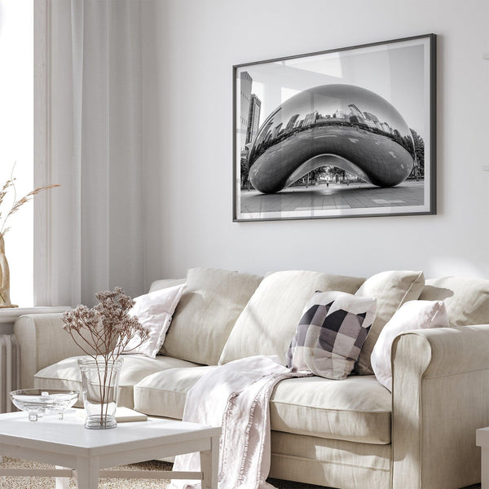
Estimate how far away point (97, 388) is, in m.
2.60
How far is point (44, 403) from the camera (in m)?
2.79
